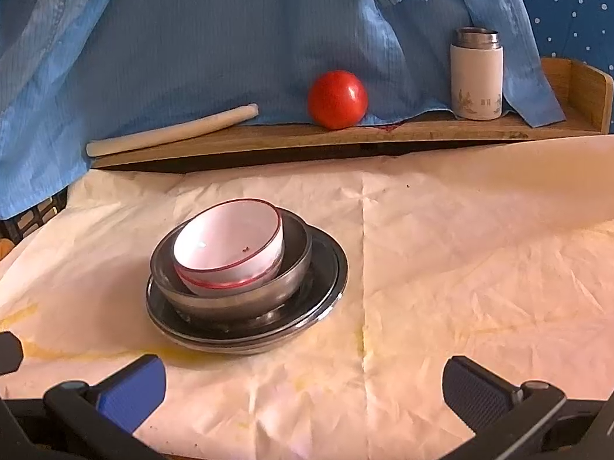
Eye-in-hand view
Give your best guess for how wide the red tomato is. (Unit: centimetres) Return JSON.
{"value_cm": 7.0}
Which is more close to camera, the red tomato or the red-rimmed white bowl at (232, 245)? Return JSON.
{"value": "red-rimmed white bowl"}
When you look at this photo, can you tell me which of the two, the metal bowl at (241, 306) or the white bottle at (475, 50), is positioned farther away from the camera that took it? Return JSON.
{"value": "white bottle"}
